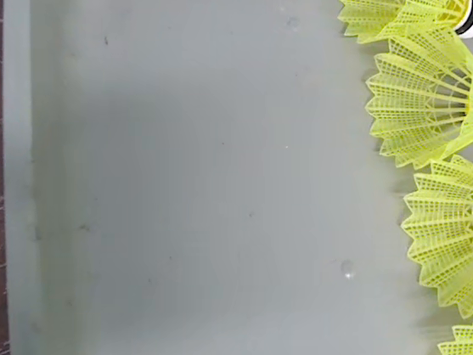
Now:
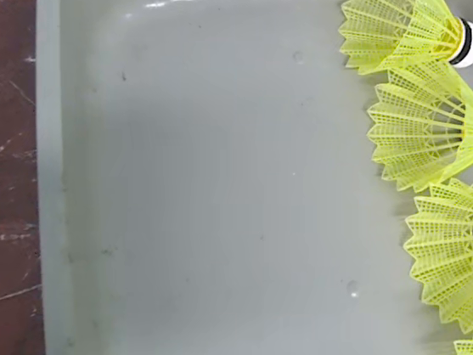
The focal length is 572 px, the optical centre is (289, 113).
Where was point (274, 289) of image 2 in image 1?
[264, 268]
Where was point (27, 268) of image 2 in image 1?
out of view
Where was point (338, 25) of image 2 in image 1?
out of view
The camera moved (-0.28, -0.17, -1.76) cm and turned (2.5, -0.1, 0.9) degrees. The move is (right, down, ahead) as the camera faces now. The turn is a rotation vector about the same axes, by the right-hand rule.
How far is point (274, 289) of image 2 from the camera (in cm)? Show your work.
Match in image 1: (264, 268)
Lens distortion: small, but non-square pixels can throw off triangulation
Depth ≈ 26.5 cm
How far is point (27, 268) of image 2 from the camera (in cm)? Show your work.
Match in image 1: out of view, so can't triangulate
Depth ≈ 24.2 cm
